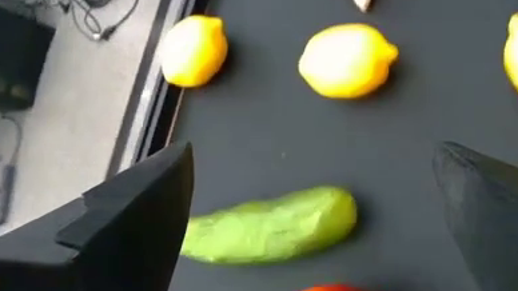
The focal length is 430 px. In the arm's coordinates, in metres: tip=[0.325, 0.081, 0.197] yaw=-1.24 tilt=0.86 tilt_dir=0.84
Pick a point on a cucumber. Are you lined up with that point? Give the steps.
Cucumber: pixel (271, 223)
Going straight down, the gripper lands at: (453, 225)
Offset right in the image ≈ -0.112 m
Offset up in the image ≈ 0.004 m
Image right, in the arm's axes = (cos(yaw), sin(yaw)) = (cos(-1.24), sin(-1.24)) = (0.325, -0.946)
Image up, in the arm's axes = (-sin(yaw), cos(yaw)) = (0.946, 0.325)
Move = offset right × image right + offset up × image up = -0.112 × (0.325, -0.946) + 0.004 × (0.946, 0.325) = (-0.033, 0.107) m
Goal = tip + move = (0.325, 0.081) + (-0.033, 0.107) = (0.292, 0.188) m
Distance to move = √((-0.033)² + 0.107²) = 0.112 m
Lined up (within 0.02 m)? 0.112 ≥ 0.02, so no
